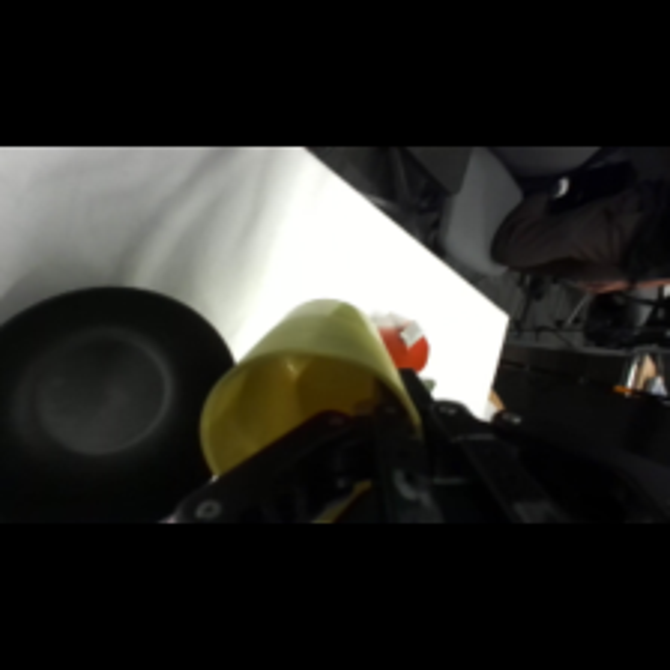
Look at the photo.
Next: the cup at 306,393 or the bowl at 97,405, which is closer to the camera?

cup

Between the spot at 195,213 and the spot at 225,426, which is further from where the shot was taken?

spot at 195,213

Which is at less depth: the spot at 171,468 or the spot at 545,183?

spot at 171,468

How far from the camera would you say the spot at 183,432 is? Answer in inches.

12.2

